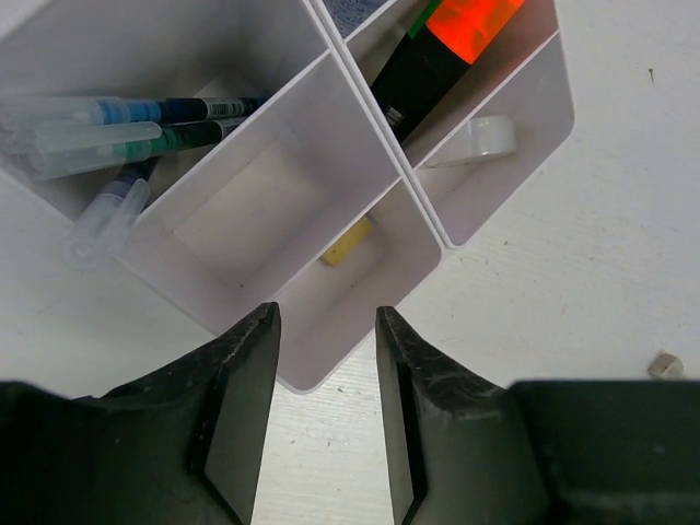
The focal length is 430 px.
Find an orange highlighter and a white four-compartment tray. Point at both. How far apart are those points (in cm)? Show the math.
Orange highlighter: pixel (453, 32), depth ≈ 17.7 cm
White four-compartment tray: pixel (230, 240), depth ≈ 24.2 cm
Gap in the image plane ≈ 13.7 cm
Depth gap = 24.2 − 17.7 = 6.5 cm
Total distance = √(gap in the image plane² + depth gap²) = √(13.7² + 6.5²) = 15.2 cm
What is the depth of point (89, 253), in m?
0.110
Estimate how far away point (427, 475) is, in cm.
6.4
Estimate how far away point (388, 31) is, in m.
0.199
